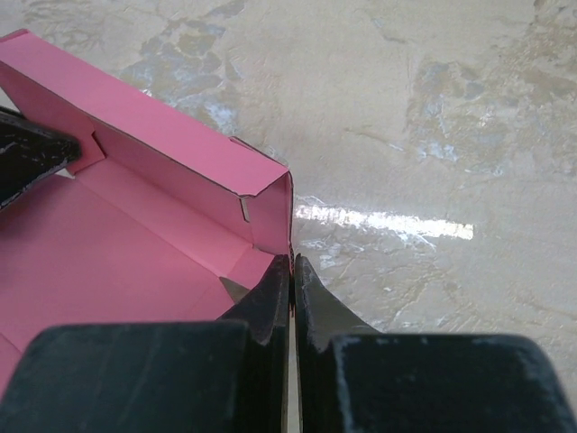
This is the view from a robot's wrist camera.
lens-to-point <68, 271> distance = 7.5 inches
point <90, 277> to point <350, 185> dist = 6.8 inches
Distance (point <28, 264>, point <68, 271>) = 0.9 inches
